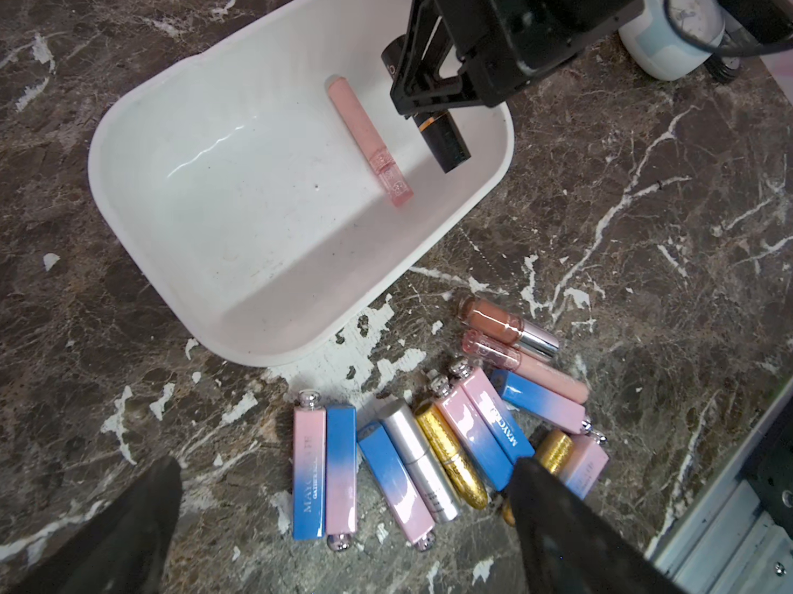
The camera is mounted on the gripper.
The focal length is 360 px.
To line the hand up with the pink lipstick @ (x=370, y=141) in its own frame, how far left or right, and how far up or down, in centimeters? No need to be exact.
Right: 2 centimeters, up: 5 centimeters.
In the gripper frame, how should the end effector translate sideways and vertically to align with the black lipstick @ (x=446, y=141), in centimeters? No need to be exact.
Right: 6 centimeters, up: 5 centimeters.
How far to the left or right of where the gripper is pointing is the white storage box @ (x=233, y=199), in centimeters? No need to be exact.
Left: 8 centimeters.
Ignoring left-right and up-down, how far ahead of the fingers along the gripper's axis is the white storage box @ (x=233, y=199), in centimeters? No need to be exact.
Approx. 19 centimeters.
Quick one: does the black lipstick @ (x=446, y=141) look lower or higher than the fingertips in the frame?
Higher.
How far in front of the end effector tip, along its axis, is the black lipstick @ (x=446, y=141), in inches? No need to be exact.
Approx. 7 inches.
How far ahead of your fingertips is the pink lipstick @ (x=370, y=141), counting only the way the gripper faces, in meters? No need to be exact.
Approx. 0.22 meters.
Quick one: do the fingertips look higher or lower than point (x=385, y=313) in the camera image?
Lower.
